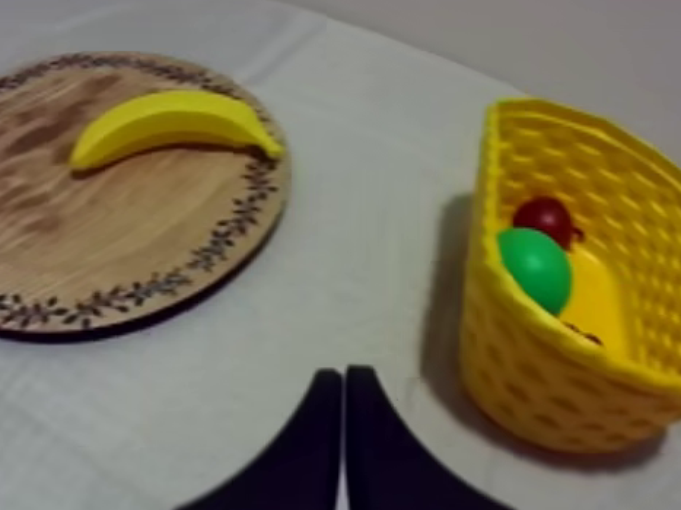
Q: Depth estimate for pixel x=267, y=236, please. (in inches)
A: 14.3
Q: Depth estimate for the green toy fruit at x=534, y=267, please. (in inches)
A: 12.6
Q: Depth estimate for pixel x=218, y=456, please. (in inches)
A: 10.2
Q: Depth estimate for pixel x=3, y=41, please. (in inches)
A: 18.3
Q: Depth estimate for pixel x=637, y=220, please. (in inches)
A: 15.2
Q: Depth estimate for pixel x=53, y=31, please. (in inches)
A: 19.4
